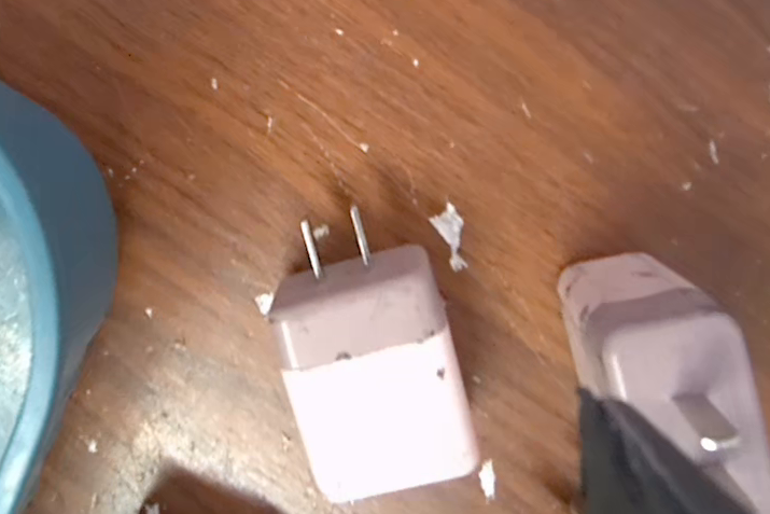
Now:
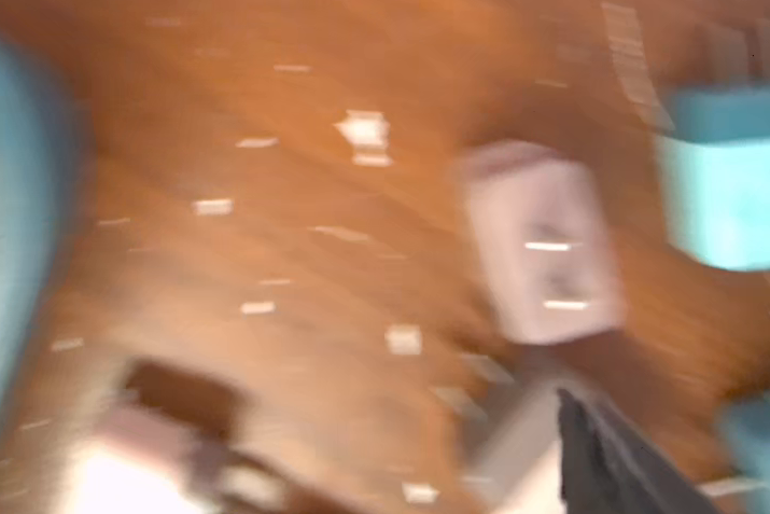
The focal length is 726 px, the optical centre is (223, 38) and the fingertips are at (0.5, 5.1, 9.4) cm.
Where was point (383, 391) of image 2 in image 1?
out of view
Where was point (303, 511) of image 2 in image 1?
out of view
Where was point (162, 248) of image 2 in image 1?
[203, 346]
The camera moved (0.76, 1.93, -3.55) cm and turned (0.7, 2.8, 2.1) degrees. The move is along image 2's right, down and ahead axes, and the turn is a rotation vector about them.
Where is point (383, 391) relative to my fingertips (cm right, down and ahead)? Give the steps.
Match in image 1: out of view, so can't triangulate
Estimated depth ~ 22.7 cm
Right of the camera ~ 5.0 cm
Down from the camera ~ 10.3 cm
Offset = (right, down, depth) - fingertips = (5.0, 10.3, 22.7) - (0.5, 5.1, 9.4) = (4.5, 5.2, 13.3) cm
Between the fingers? no
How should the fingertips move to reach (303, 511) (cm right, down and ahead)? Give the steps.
Match in image 1: out of view, so can't triangulate
Estimated depth ~ 23.0 cm
Right of the camera ~ 2.5 cm
Down from the camera ~ 14.0 cm
Offset = (right, down, depth) - fingertips = (2.5, 14.0, 23.0) - (0.5, 5.1, 9.4) = (2.0, 8.9, 13.6) cm
Between the fingers? no
